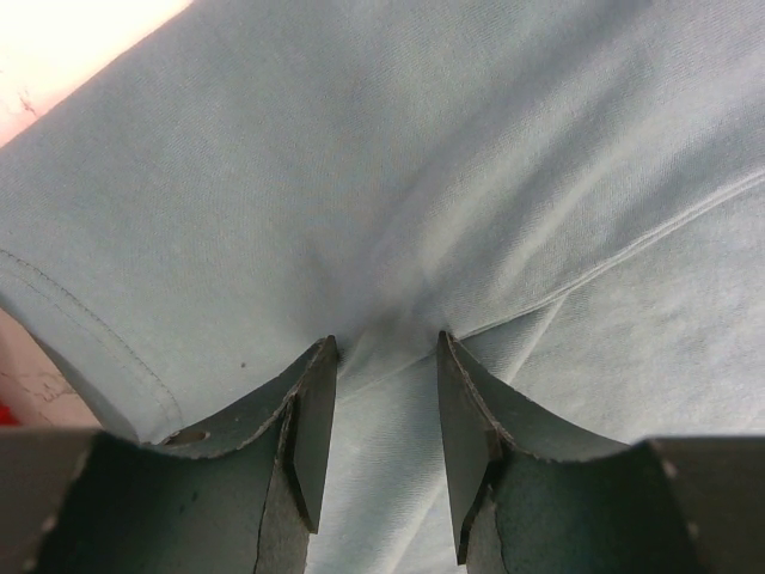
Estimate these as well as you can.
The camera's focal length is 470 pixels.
The distance from the gripper fingertips to the blue-grey cloth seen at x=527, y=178 is what?
[1] 13.7 centimeters [2] 6.6 centimeters
[2] 6.6 centimeters
